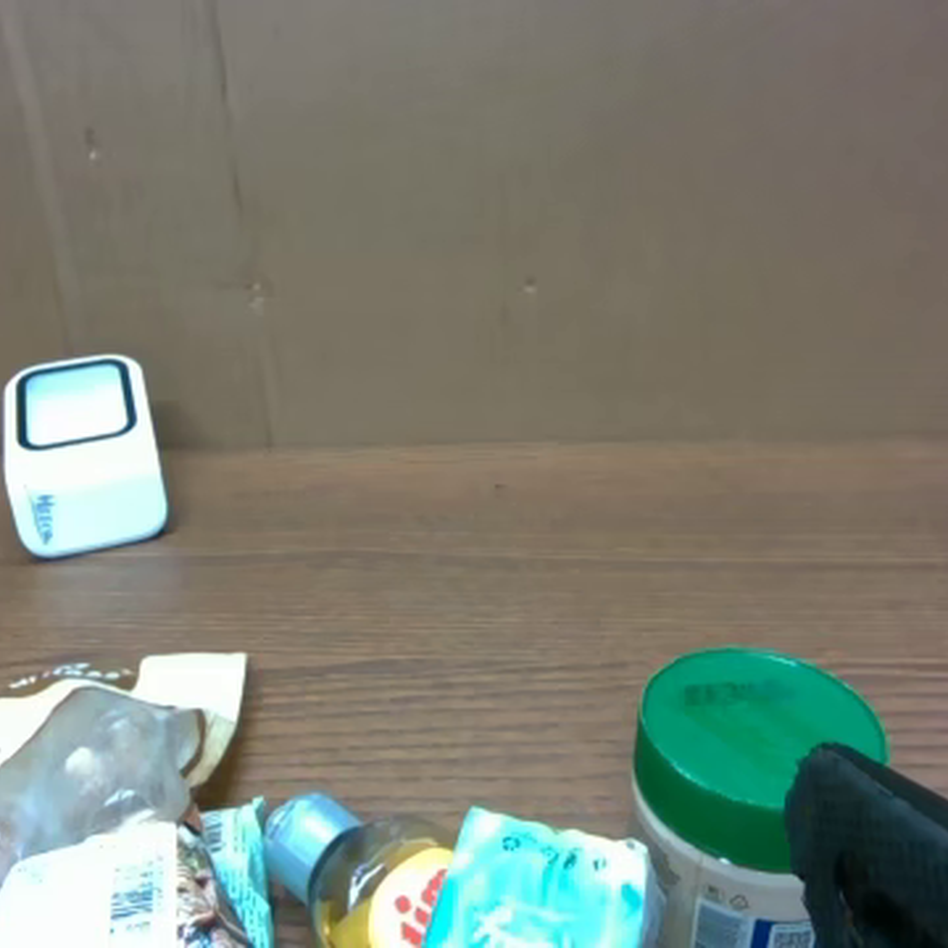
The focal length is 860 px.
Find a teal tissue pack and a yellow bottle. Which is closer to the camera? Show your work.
Teal tissue pack: pixel (551, 886), depth ≈ 21.0 cm
Yellow bottle: pixel (364, 870), depth ≈ 25.8 cm
Comparison: 21.0 < 25.8
Answer: teal tissue pack
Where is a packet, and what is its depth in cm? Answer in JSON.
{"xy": [77, 754], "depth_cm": 29.5}
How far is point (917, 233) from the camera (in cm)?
53.6
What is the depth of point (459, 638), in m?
0.423
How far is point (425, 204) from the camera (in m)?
0.570
